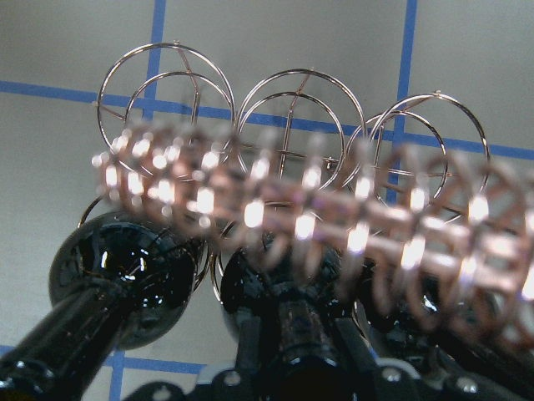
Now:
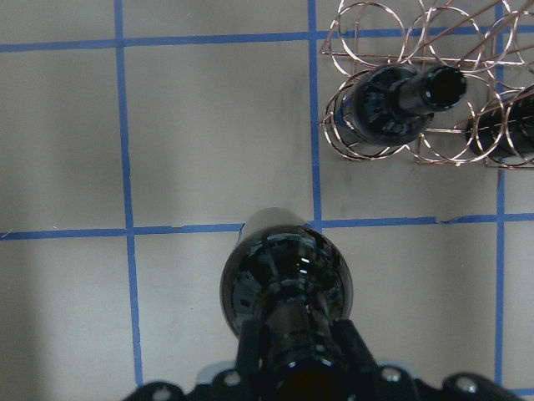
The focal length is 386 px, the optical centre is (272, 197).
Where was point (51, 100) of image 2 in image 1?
out of view
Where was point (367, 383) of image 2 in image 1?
on the gripper
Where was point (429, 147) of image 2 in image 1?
hidden
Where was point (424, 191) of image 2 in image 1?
hidden
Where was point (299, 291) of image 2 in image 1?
moved
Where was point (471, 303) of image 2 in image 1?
out of view
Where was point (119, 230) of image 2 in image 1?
out of view
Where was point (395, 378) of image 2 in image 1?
on the gripper
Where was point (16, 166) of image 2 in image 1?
out of view
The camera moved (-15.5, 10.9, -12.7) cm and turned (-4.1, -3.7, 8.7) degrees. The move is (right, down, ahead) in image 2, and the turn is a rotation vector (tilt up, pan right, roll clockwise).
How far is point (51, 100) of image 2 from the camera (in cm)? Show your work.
In image 1: out of view, so can't triangulate
Depth by eye ≈ 48.6 cm
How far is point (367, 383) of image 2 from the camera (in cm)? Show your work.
In image 1: it moves with the camera, so can't triangulate
Depth by eye ≈ 11.0 cm
